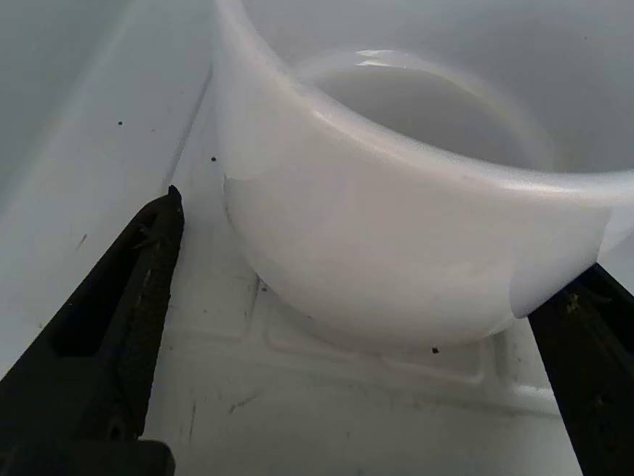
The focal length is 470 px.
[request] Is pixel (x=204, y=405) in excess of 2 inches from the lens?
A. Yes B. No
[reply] A. Yes
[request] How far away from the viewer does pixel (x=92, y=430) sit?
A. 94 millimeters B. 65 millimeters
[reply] B. 65 millimeters
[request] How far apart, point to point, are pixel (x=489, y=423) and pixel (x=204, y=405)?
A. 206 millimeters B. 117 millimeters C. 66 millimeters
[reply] C. 66 millimeters
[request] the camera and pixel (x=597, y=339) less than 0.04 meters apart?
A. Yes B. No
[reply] B. No
